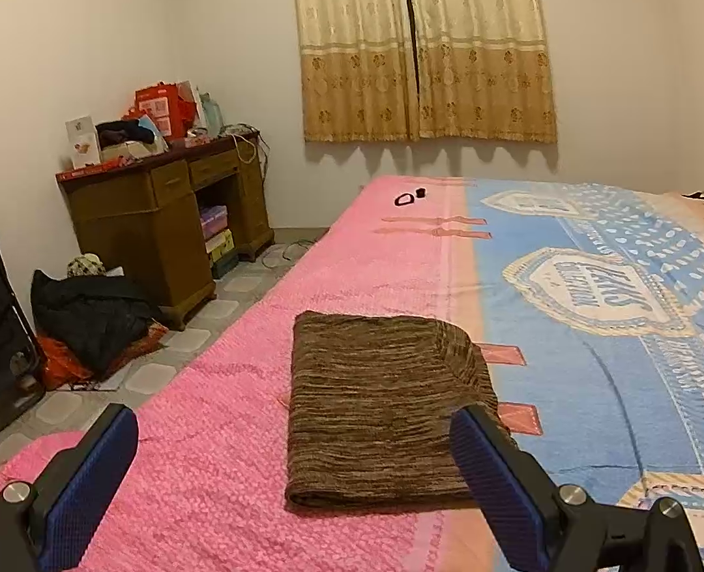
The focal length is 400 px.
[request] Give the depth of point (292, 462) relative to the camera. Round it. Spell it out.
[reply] thirty-one centimetres
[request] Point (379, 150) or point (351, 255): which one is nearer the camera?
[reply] point (351, 255)
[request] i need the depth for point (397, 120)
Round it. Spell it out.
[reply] two hundred thirteen centimetres
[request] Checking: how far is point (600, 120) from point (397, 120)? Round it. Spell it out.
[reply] one hundred twenty-five centimetres
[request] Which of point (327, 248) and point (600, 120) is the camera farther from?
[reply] point (600, 120)
